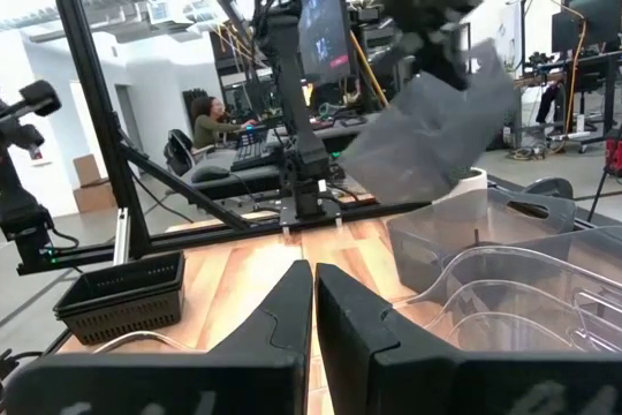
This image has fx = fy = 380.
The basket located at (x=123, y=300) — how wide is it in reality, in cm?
15.4
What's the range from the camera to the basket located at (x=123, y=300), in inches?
18.7
